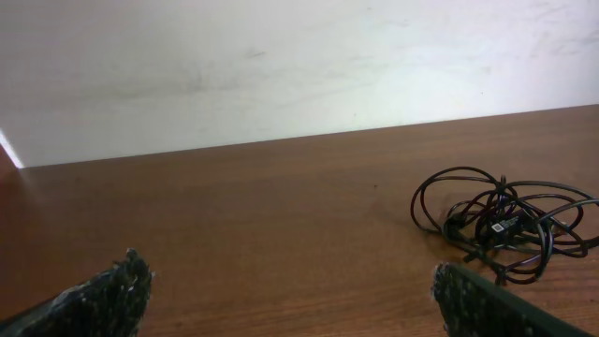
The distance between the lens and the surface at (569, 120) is 592 millimetres.
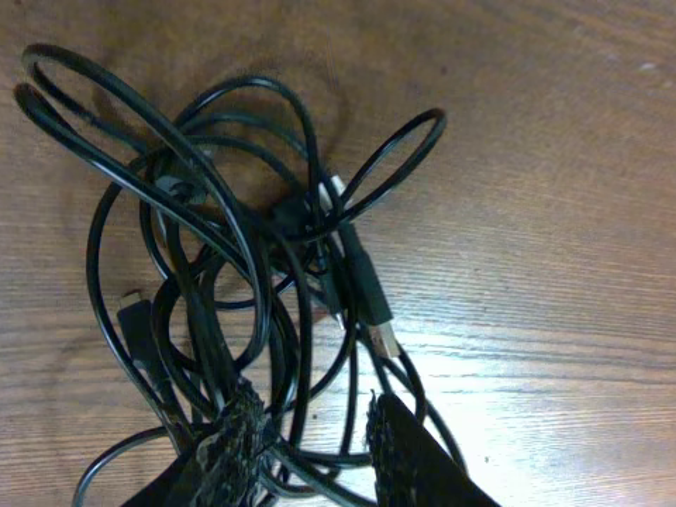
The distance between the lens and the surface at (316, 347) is 196 millimetres.
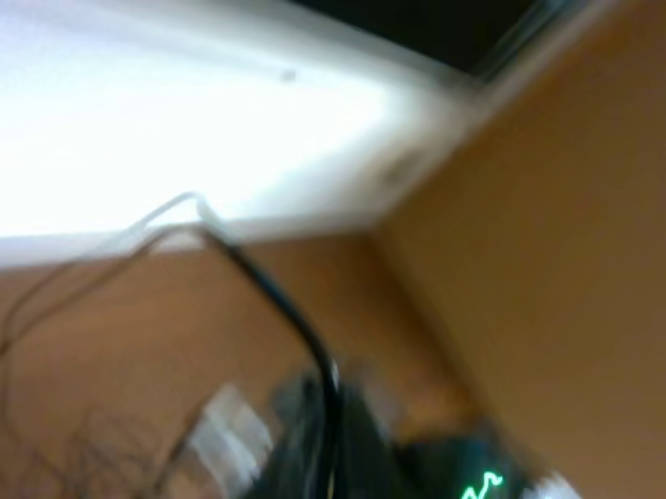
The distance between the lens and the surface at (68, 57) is 403 millimetres.
